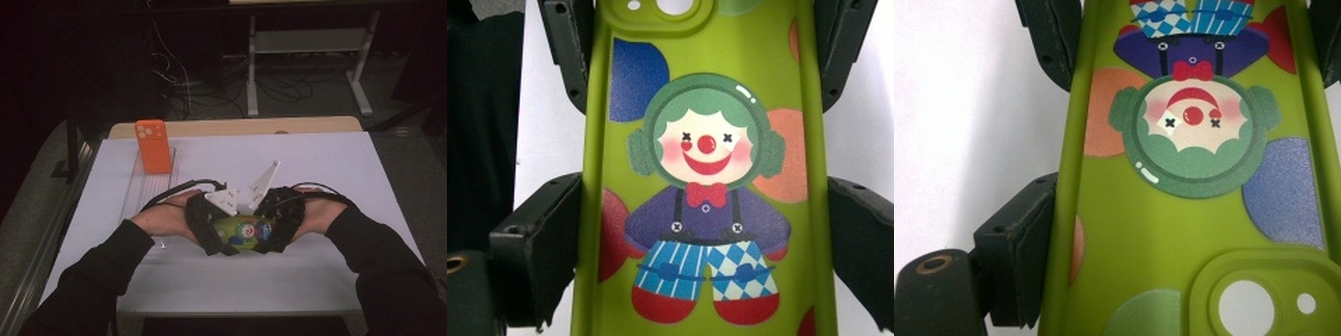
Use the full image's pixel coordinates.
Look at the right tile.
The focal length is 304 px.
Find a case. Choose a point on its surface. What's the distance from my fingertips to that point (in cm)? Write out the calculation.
Where the fingertips would meet: at (1192, 185), depth: about 11.2 cm
Case: at (1197, 210), depth: about 7.5 cm
Ahead = object depth - fingertip depth = 7.5 - 11.2 = -3.7 cm
Right of the fingertips: about -0.2 cm
Down from the fingertips: about 0.4 cm
Total distance = sqrt(ahead^2 + right^2 + down^2) = sqrt((-3.7)^2 + (-0.2)^2 + 0.4^2) = 3.7 cm
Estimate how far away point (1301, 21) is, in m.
0.09
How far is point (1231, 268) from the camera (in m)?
0.07
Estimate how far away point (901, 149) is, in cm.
19.1
